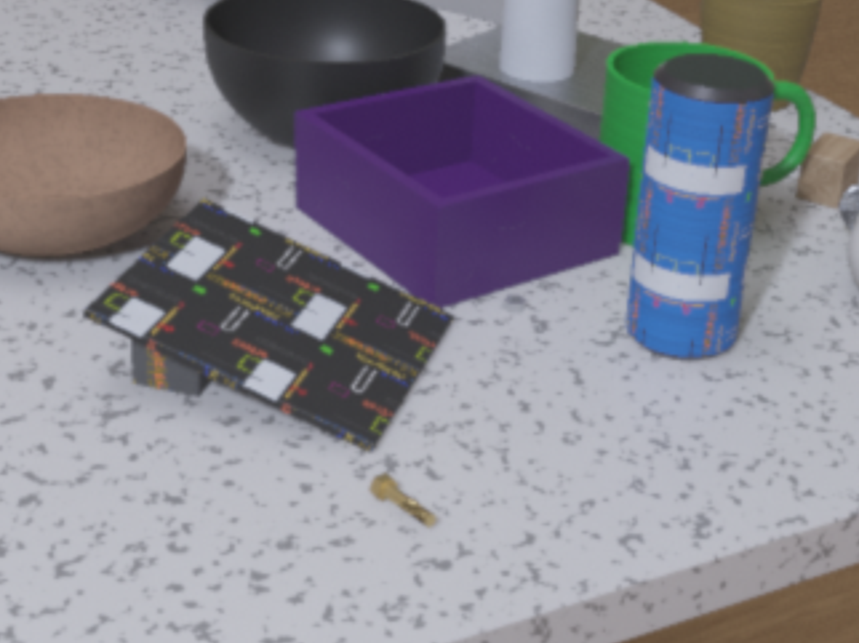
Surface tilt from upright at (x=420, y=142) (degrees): 0
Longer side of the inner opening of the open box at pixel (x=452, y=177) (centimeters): 11.7
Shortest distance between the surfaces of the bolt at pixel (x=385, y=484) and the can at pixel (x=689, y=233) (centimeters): 15.9
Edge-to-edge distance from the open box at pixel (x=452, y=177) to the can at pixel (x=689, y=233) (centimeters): 5.3
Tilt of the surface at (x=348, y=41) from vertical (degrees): 22
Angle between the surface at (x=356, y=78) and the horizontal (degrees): 88
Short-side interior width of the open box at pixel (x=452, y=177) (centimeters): 10.4
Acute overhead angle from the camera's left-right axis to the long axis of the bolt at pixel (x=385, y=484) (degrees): 49
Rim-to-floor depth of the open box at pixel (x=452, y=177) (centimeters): 4.8
